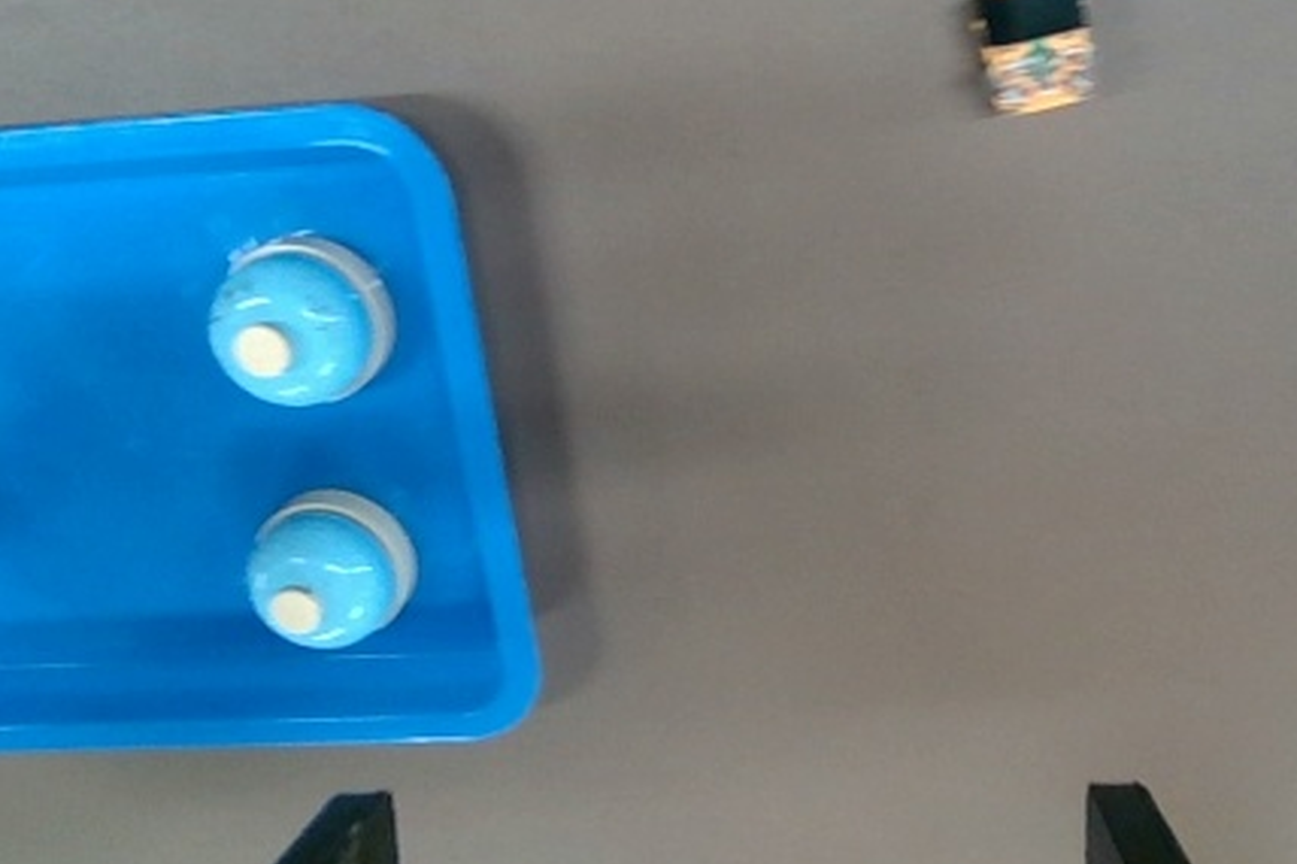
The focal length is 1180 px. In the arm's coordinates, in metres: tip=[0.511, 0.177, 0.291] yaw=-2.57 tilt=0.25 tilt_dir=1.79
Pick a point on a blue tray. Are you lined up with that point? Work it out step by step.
Blue tray: at (56, 256)
Going straight down, the gripper lands at: (851, 273)
Gap right in the image ≈ -0.311 m
Gap up in the image ≈ 0.005 m
Image right, in the arm's axes = (cos(yaw), sin(yaw)) = (cos(-2.57), sin(-2.57)) = (-0.841, -0.541)
Image up, in the arm's axes = (-sin(yaw), cos(yaw)) = (0.541, -0.841)
Move = gap right · image right + gap up · image up = -0.311 · (-0.841, -0.541) + 0.005 · (0.541, -0.841) = (0.264, 0.164) m
Target = tip + move = (0.511, 0.177) + (0.264, 0.164) = (0.775, 0.341) m
Distance to move = √(0.264² + 0.164²) = 0.311 m
Lined up (within 0.02 m)? 0.311 ≥ 0.02, so no
